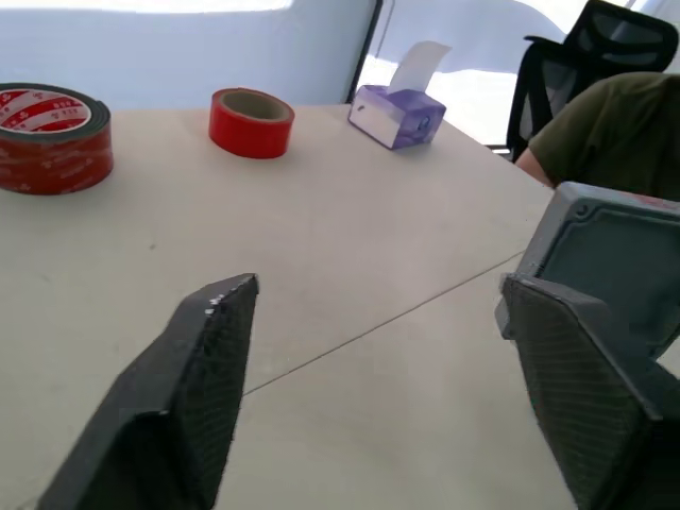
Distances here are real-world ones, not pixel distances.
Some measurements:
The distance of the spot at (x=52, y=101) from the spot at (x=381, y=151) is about 0.41m.
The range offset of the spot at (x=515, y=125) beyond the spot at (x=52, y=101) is 0.79m.
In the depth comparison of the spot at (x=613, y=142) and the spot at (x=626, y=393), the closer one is the spot at (x=626, y=393).
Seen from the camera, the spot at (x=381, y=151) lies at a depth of 0.62m.
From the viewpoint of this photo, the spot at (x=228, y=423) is 0.08m away.
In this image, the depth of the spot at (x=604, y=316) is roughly 0.07m.
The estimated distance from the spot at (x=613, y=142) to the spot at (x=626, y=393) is 0.97m.
